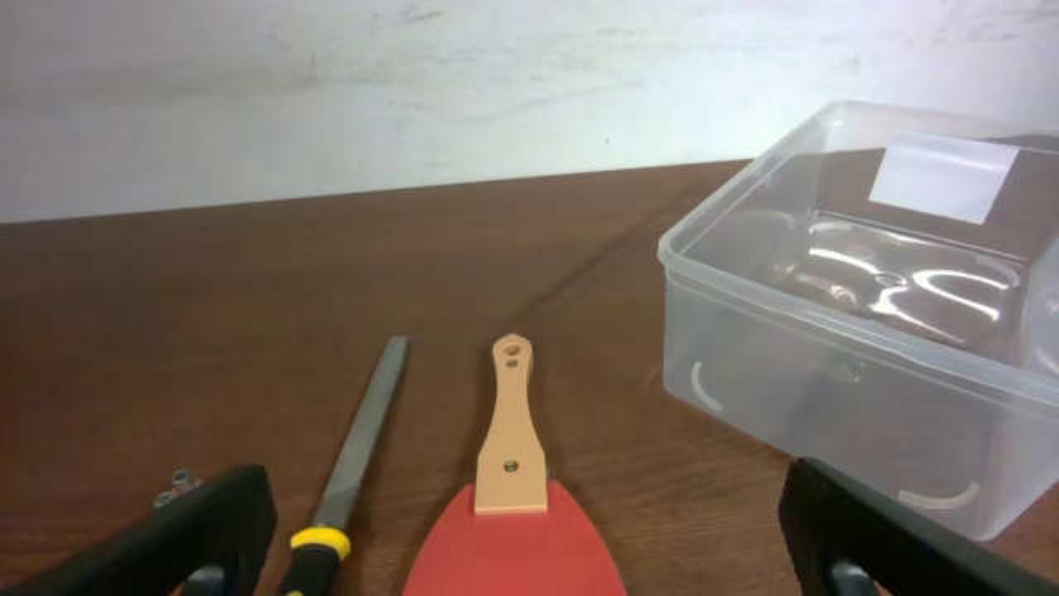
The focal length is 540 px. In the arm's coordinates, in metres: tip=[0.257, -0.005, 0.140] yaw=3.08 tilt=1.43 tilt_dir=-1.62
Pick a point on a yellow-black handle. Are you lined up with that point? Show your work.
Yellow-black handle: pixel (315, 562)
Spot straight below the gripper: below the image
Gap right in the image ≈ -0.098 m
Gap up in the image ≈ 0.065 m
Image right, in the arm's axes = (cos(yaw), sin(yaw)) = (cos(3.08), sin(3.08)) = (-0.998, 0.062)
Image up, in the arm's axes = (-sin(yaw), cos(yaw)) = (-0.062, -0.998)
Move = gap right × image right + gap up × image up = -0.098 × (-0.998, 0.062) + 0.065 × (-0.062, -0.998) = (0.094, -0.071) m
New position = tip + move = (0.257, -0.005) + (0.094, -0.071) = (0.351, -0.076) m
Length of the move = √(0.094² + (-0.071)²) = 0.118 m
Lined up (within 0.02 m)? 0.118 ≥ 0.02, so no
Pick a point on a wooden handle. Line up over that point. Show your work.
Wooden handle: pixel (513, 497)
Spot straight below the gripper: below the image
Gap right in the image ≈ -0.014 m
Gap up in the image ≈ 0.094 m
Image right, in the arm's axes = (cos(yaw), sin(yaw)) = (cos(3.08), sin(3.08)) = (-0.998, 0.062)
Image up, in the arm's axes = (-sin(yaw), cos(yaw)) = (-0.062, -0.998)
Move = gap right × image right + gap up × image up = -0.014 × (-0.998, 0.062) + 0.094 × (-0.062, -0.998) = (0.008, -0.095) m
New position = tip + move = (0.257, -0.005) + (0.008, -0.095) = (0.265, -0.100) m
Length of the move = √(0.008² + (-0.095)²) = 0.095 m
Lined up before moving (within 0.02 m)? 0.095 ≥ 0.02, so no
